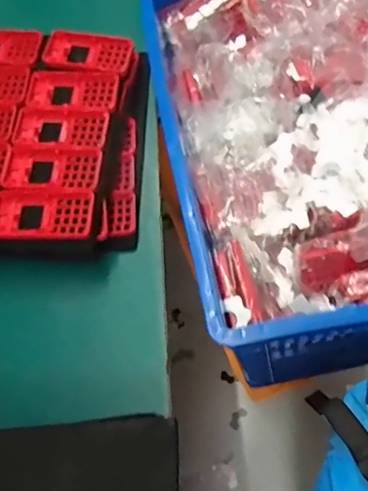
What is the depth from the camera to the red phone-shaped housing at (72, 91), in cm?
68.3
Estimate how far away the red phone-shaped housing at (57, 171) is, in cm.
63.1
